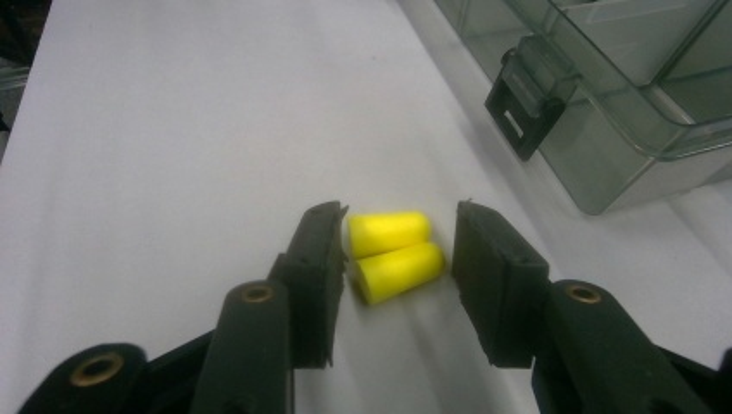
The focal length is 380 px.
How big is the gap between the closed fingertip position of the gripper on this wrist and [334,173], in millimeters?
33

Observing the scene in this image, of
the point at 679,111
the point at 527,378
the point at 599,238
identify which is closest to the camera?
the point at 527,378

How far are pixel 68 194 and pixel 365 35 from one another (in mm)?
134

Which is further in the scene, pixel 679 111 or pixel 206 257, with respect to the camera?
pixel 679 111

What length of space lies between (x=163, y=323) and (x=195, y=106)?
87 millimetres

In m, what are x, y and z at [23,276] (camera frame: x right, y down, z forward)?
(-0.104, 0.021, 0.113)

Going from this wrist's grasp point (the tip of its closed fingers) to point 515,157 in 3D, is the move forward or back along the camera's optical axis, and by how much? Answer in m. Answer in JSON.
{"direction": "forward", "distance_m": 0.022}

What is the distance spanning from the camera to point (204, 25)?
0.178m

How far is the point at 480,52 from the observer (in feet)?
0.486

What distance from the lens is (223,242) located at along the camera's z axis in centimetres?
11.9

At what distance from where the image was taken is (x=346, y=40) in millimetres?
170

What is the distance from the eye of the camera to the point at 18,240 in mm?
120

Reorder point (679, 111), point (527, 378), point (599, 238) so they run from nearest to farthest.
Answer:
point (527, 378) < point (599, 238) < point (679, 111)

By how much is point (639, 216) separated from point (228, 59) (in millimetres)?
170

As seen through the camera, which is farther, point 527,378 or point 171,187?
point 171,187

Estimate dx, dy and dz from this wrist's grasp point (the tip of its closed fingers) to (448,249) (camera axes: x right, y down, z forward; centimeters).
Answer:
(1.7, 0.6, 0.4)

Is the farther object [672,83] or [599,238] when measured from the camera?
[672,83]

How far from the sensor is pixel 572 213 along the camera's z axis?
122 mm

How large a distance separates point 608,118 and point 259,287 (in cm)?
9.1

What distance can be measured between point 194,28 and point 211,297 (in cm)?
13.5

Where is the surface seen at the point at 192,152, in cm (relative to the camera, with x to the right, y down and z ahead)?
(-6.3, -2.0, 13.7)

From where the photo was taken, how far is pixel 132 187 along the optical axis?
0.426ft

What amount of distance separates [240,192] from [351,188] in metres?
0.038

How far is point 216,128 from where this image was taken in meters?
0.144

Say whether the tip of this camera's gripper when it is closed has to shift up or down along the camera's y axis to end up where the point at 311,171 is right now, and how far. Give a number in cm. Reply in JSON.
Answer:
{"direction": "up", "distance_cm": 1.9}

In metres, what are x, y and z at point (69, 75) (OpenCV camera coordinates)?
(-0.127, -0.057, 0.161)

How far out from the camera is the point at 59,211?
125mm
